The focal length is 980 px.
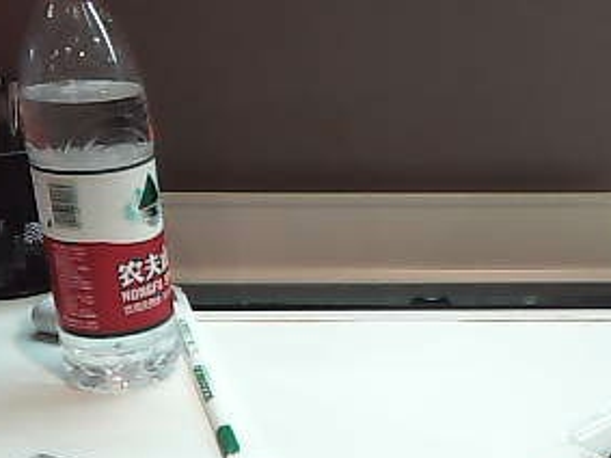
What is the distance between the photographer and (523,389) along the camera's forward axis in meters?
0.525

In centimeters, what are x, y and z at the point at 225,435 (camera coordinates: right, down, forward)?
(-4.0, 10.1, 48.0)

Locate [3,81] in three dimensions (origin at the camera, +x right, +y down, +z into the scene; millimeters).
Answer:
(-209, -101, 730)

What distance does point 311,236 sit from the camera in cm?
71.4

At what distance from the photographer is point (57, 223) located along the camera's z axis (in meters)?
0.514

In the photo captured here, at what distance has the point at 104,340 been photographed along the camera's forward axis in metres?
0.531

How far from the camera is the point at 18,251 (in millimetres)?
690

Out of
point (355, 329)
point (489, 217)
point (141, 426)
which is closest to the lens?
point (141, 426)

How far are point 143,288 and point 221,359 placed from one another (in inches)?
2.98

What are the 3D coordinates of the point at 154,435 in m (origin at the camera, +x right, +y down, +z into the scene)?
(-0.076, 0.104, 0.495)

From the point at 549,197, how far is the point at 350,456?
30.8cm

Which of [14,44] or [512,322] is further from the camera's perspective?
[14,44]

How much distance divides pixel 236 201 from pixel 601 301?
0.264m

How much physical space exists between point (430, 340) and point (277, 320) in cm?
10.3

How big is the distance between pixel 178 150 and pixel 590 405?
370mm

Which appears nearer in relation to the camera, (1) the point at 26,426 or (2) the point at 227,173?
(1) the point at 26,426

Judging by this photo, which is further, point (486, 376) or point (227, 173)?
point (227, 173)

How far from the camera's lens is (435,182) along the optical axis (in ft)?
2.411

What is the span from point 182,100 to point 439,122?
7.25 inches

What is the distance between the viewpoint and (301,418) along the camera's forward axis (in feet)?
1.660

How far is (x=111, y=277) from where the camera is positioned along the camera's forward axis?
519mm

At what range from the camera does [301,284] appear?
2.284ft

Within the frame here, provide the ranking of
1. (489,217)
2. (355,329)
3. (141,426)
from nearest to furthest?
1. (141,426)
2. (355,329)
3. (489,217)
